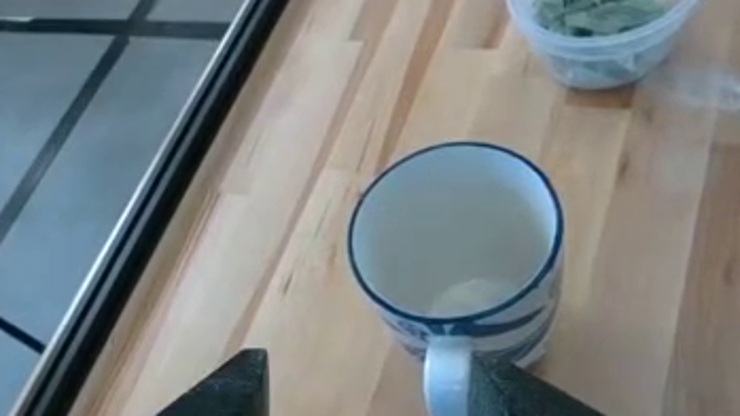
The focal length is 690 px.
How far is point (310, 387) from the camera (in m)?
0.377
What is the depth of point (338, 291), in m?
0.404
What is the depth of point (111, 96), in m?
1.996
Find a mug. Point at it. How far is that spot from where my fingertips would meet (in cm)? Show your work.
Where the fingertips would meet: at (381, 392), depth ≈ 11.0 cm
Mug: at (454, 223), depth ≈ 33.3 cm
Ahead = object depth - fingertip depth = 33.3 - 11.0 = 22.3 cm
Right of the fingertips ≈ 5.6 cm
Down from the fingertips ≈ -4.3 cm
Straight-line distance = sqrt(ahead^2 + right^2 + down^2) = sqrt(22.3^2 + 5.6^2 + (-4.3)^2) = 23.4 cm
